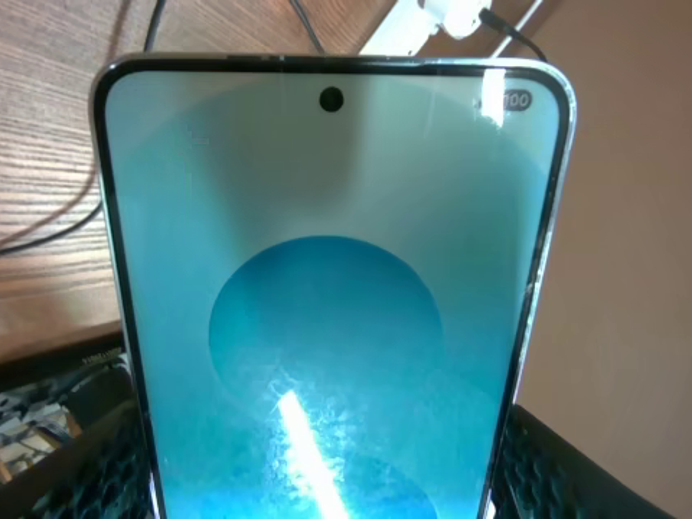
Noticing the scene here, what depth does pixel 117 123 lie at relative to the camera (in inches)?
2.74

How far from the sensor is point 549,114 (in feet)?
0.24

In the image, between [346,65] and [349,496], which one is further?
[349,496]

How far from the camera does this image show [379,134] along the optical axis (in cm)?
7.2

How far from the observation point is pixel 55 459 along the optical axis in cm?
6.5

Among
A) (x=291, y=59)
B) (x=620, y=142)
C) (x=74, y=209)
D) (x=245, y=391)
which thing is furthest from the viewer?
(x=620, y=142)

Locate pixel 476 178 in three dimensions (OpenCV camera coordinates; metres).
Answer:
(0.021, -0.013, 0.075)

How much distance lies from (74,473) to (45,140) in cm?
25.3

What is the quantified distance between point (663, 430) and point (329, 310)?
83.6 centimetres

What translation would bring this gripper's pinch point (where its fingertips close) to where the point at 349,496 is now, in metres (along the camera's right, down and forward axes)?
(0.006, 0.017, 0.004)

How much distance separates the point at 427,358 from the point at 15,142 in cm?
26.0

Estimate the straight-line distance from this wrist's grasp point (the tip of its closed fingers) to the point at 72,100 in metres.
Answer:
0.24

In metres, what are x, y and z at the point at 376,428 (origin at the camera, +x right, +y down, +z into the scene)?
(0.006, 0.034, 0.093)

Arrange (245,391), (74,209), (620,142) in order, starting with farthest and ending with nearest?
(620,142) > (74,209) > (245,391)

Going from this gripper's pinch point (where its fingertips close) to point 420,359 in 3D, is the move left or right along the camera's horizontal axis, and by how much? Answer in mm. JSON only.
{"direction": "right", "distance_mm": 19}

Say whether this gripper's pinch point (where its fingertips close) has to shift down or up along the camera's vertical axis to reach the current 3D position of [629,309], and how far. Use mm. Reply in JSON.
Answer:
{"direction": "down", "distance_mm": 41}

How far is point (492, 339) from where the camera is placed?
0.280ft

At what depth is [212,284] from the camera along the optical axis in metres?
0.08

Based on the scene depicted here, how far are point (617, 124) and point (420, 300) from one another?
749mm

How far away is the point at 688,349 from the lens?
0.70 m

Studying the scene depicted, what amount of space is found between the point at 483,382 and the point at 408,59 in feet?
0.19

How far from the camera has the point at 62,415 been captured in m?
0.42

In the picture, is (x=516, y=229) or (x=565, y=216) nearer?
(x=516, y=229)

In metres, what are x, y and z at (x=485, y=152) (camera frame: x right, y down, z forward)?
(0.021, -0.017, 0.073)

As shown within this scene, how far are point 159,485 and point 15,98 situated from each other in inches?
8.75

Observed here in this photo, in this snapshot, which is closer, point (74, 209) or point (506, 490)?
point (506, 490)

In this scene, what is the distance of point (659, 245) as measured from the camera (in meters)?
0.69
